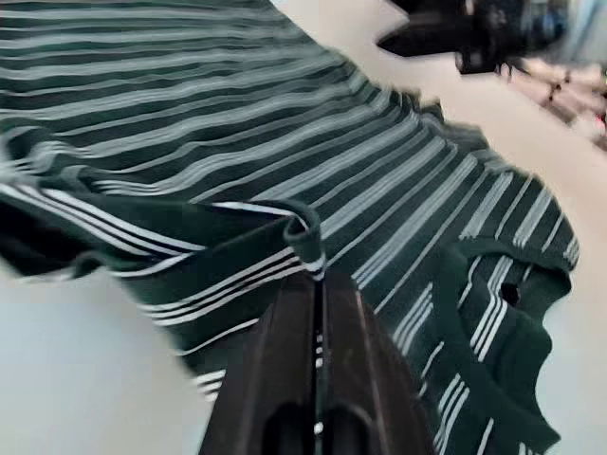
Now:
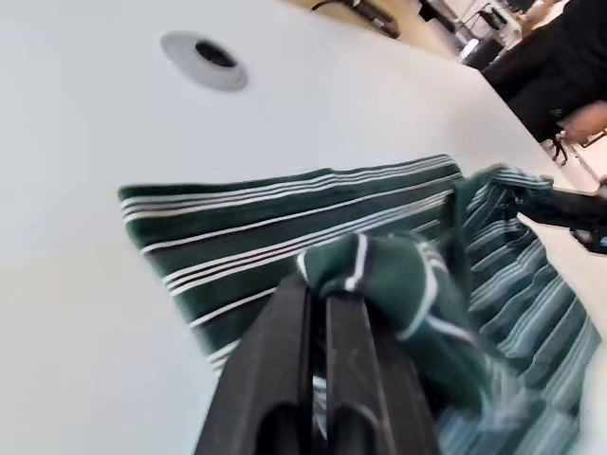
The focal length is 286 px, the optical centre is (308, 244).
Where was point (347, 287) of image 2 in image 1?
moved
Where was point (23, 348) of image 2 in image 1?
out of view
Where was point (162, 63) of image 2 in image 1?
out of view
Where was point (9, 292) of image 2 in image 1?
out of view
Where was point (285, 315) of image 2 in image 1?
on the gripper
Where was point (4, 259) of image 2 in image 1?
out of view
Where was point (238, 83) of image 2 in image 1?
out of view
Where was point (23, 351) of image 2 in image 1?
out of view
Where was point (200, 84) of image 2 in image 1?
out of view
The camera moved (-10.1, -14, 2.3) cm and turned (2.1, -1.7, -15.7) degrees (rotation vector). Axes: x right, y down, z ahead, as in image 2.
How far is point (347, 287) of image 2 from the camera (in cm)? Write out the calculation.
In image 1: it moved, so can't triangulate
Depth by eye ~ 7.2 cm
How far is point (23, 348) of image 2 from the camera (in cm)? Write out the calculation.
In image 1: out of view, so can't triangulate
Depth by eye ~ 10.0 cm
